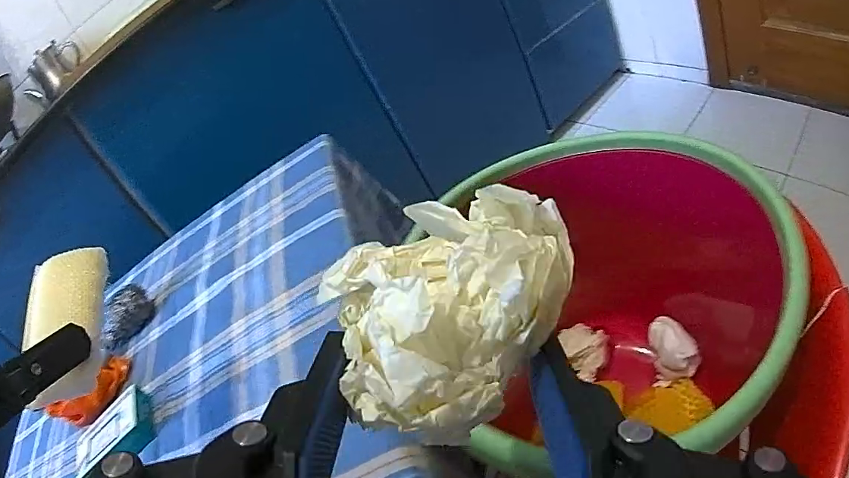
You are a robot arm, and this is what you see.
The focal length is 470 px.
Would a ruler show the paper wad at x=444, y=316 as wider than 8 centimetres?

no

